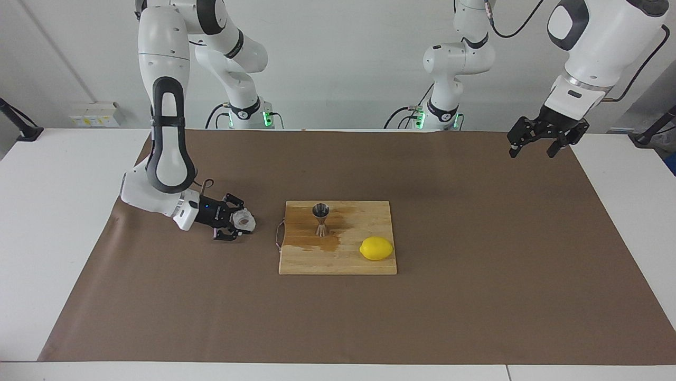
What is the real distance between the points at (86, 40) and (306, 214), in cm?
150.9
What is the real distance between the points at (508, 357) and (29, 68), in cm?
245.6
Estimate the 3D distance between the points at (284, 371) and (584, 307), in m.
0.802
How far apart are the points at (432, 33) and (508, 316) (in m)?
1.328
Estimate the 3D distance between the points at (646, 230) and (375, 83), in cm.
132.1
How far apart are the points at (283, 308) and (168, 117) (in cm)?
54.4
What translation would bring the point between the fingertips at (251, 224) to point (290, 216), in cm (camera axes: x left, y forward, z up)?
-12.1, 0.4, 2.4
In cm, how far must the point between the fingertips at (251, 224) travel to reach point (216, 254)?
13.0
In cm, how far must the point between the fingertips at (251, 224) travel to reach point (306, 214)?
17.3
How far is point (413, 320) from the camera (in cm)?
83.9
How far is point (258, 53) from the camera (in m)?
1.097
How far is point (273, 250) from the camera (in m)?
0.951
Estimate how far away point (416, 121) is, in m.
1.431
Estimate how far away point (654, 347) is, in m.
0.815
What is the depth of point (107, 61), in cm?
167.7
